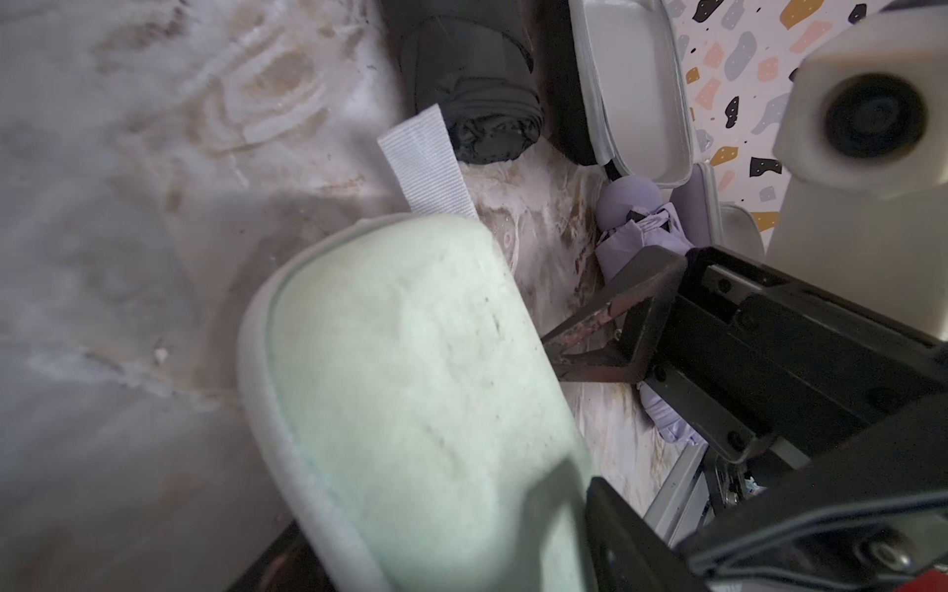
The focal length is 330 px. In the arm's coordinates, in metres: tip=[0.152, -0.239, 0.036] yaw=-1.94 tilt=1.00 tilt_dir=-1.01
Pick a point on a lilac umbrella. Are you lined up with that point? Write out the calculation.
Lilac umbrella: pixel (652, 230)
Going straight down, the gripper lands at: (468, 495)
Error right in the image ≈ 0.130 m
Error up in the image ≈ 0.117 m
Image right, in the arm's axes = (cos(yaw), sin(yaw)) = (cos(-1.94), sin(-1.94)) = (-0.361, -0.933)
Image up, in the arm's axes = (-sin(yaw), cos(yaw)) = (0.933, -0.361)
Move = error right × image right + error up × image up = 0.130 × (-0.361, -0.933) + 0.117 × (0.933, -0.361) = (0.062, -0.164) m
New position = tip + move = (0.152, -0.239) + (0.062, -0.164) = (0.214, -0.403) m
Length of the move = √(0.062² + (-0.164)²) = 0.175 m
Lined up (within 0.02 m)? 0.175 ≥ 0.02, so no
